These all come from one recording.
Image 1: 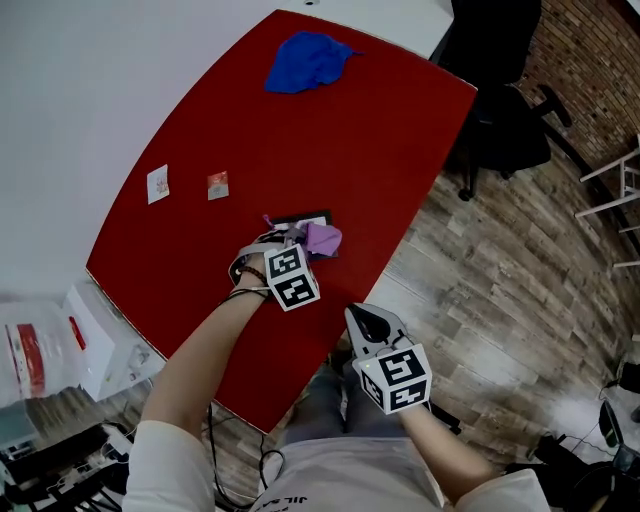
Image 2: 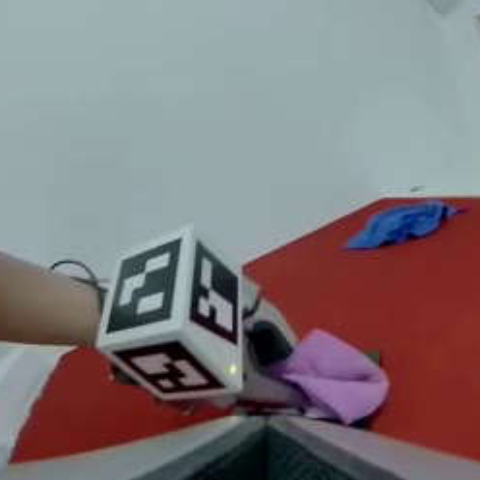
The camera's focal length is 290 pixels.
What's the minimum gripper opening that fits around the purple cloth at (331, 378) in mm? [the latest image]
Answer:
65 millimeters
